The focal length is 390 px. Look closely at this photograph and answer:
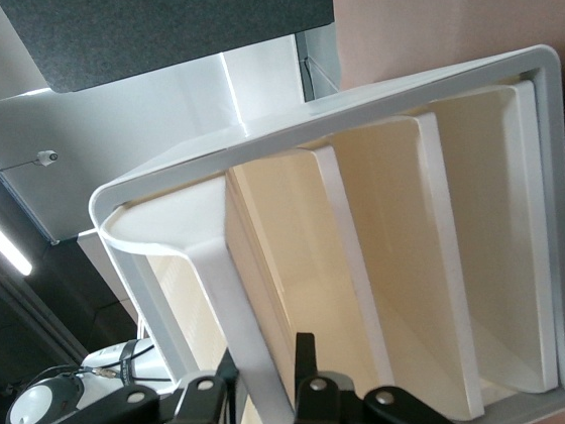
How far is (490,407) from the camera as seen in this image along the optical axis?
315 millimetres

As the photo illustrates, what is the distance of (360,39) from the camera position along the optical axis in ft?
1.818

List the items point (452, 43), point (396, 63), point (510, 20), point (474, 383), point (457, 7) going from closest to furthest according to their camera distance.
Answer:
point (510, 20), point (474, 383), point (457, 7), point (452, 43), point (396, 63)

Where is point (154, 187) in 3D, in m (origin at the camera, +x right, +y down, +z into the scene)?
(-0.071, -0.014, 0.220)

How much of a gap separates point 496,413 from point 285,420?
0.260m

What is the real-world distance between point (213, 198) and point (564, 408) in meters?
0.332

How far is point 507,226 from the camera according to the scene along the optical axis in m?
0.300

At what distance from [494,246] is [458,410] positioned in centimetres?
13.9

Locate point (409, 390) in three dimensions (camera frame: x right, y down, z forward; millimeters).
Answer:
(113, 159, 339)

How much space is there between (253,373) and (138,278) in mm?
125

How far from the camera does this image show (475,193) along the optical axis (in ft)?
1.011

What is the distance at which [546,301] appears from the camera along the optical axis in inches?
11.18

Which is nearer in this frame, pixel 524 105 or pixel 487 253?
pixel 524 105

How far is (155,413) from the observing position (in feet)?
0.360

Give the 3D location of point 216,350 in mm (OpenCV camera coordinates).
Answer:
(-48, 102, 286)

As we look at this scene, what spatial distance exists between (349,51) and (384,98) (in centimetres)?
43.2

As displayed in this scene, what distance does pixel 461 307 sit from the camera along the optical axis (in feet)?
0.917

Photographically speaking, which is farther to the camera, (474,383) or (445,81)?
(474,383)

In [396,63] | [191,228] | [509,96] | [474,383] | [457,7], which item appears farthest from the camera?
[396,63]

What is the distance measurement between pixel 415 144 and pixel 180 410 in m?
0.212

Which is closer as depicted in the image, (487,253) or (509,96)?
(509,96)

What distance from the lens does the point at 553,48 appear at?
0.230 metres

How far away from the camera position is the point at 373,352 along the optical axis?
278mm
